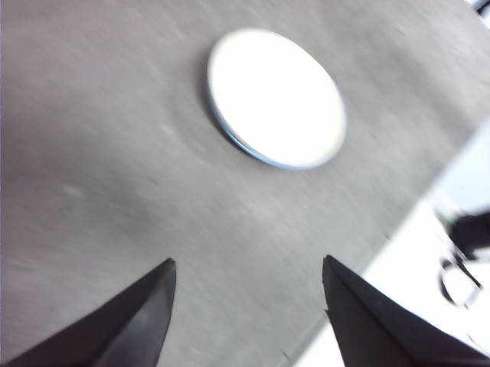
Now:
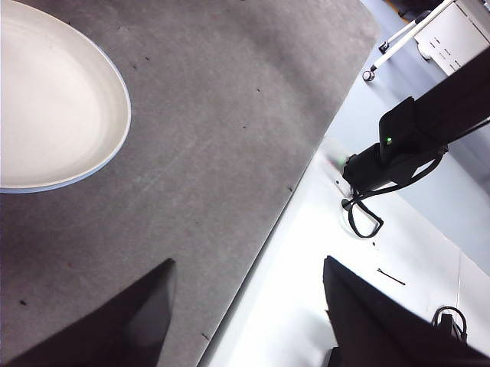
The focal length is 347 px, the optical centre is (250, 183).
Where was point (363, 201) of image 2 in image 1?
[464, 264]
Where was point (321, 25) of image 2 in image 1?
[454, 73]
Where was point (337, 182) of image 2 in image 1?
[442, 241]
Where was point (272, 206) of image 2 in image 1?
[368, 252]
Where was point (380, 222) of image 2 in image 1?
[482, 291]
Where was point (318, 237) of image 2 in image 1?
[409, 292]
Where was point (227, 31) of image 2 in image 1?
[355, 78]
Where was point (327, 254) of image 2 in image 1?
[416, 310]
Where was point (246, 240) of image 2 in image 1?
hidden
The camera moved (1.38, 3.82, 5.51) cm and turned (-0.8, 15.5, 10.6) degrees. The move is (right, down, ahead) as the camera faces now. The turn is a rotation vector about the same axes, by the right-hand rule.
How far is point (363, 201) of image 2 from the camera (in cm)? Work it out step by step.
In image 1: (464, 264)
Lens distortion: small
With the camera's turn undone = (464, 264) rotated by (0.8, -15.5, -10.6) degrees = (360, 222)
Disparity in y = 222 - 201 = 21 px
Pixels from centre = 222 - 183 = 39 px
Depth = (focal length * move down - pixels from centre * move ahead) / disparity = (347 * 3.82 - 39 * 5.51) / 21 = (1325.54 - 214.89) / 21 = 1110.65 / 21 = 52.9 cm
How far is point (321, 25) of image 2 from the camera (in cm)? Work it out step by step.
In image 1: (454, 73)
Lens distortion: small
With the camera's turn undone = (454, 73) rotated by (0.8, -15.5, -10.6) degrees = (323, 55)
Disparity in y = 55 - 25 = 30 px
Pixels from centre = 55 - 183 = -128 px
Depth = (focal length * move down - pixels from centre * move ahead) / disparity = (347 * 3.82 - (-128) * 5.51) / 30 = (1325.54 - (-705.28)) / 30 = 2030.82 / 30 = 67.7 cm
